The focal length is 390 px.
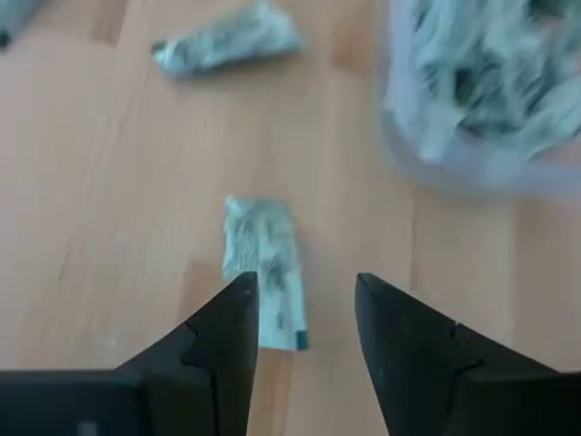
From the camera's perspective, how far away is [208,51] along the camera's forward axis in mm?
148

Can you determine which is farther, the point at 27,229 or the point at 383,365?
the point at 27,229

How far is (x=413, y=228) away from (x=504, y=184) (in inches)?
1.62

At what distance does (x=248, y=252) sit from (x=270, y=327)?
0.03 metres

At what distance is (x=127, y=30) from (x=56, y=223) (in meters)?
0.08

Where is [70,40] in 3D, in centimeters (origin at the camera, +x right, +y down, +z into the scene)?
(-8.7, -7.0, 15.0)

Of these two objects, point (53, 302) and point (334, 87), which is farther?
point (334, 87)

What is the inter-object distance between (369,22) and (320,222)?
0.327 ft

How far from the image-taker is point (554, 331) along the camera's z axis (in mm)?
167

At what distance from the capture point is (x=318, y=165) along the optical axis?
16.1cm

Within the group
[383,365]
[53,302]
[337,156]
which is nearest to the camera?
[383,365]

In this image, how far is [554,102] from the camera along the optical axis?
0.14 m

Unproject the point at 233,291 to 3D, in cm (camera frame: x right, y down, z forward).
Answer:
(-1.4, 1.7, 9.1)

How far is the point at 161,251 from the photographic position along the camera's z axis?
139mm

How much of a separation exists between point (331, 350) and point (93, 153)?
0.11 m

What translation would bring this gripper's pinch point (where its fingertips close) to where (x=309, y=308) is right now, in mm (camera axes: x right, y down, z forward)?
(2, 13, 37)

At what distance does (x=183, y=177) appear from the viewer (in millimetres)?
147

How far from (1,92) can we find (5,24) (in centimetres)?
2.6

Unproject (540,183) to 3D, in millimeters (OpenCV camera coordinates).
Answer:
(81, -11, 130)

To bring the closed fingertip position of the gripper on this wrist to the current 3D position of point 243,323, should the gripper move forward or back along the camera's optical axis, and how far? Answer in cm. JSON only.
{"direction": "back", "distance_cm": 3.1}

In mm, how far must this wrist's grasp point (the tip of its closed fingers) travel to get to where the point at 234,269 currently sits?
39

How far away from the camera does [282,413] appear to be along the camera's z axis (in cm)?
13.6

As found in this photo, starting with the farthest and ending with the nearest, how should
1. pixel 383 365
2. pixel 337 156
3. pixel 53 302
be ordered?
pixel 337 156, pixel 53 302, pixel 383 365

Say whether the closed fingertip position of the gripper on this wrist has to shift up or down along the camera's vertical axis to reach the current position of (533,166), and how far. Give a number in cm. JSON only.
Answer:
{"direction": "up", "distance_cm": 3.6}

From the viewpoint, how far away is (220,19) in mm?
166

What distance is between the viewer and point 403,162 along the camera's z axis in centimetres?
16.9

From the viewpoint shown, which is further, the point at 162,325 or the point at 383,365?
the point at 162,325
